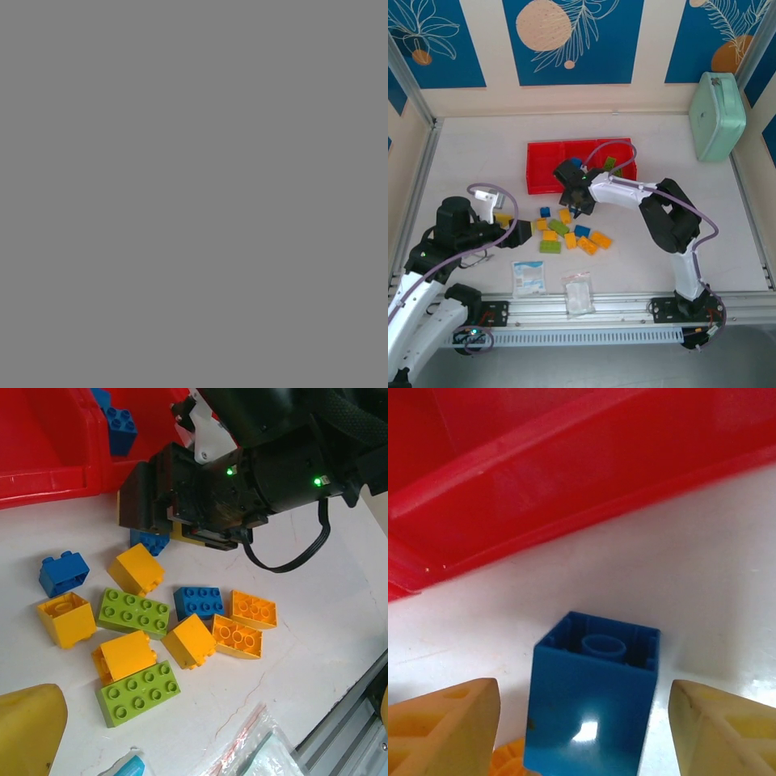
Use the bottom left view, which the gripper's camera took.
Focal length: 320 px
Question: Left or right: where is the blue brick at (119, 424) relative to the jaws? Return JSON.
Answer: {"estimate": "left"}

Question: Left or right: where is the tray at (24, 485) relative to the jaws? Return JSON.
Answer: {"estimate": "left"}

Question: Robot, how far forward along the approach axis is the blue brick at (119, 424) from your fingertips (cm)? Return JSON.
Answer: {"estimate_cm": 31}

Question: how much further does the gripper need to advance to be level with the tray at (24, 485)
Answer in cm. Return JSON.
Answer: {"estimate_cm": 20}

